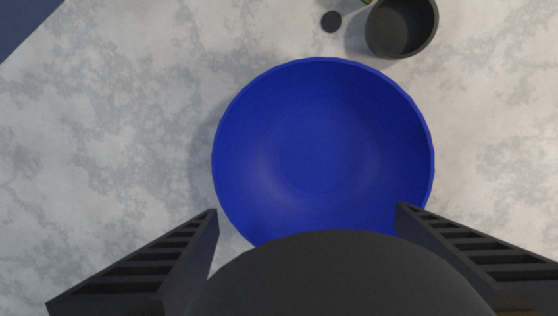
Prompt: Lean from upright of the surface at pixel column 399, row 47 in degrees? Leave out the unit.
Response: 90

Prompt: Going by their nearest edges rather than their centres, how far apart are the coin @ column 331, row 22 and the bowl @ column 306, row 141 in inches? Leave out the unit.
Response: 2

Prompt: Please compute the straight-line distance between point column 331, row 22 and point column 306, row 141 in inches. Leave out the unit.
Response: 4

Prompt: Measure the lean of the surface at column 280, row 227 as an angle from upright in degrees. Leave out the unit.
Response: 38

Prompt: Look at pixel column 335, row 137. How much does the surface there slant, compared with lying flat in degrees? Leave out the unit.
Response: 0

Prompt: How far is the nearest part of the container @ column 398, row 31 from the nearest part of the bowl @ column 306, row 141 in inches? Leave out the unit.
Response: 1

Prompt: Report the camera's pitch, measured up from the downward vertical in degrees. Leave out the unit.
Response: 17

